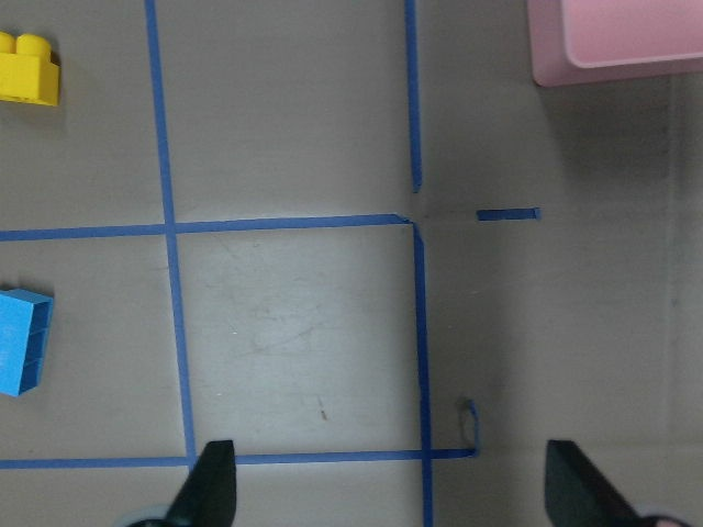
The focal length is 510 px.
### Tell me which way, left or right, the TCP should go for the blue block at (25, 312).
Left, as far as I can tell.

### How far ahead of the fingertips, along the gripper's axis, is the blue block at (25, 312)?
Approx. 0.306 metres.

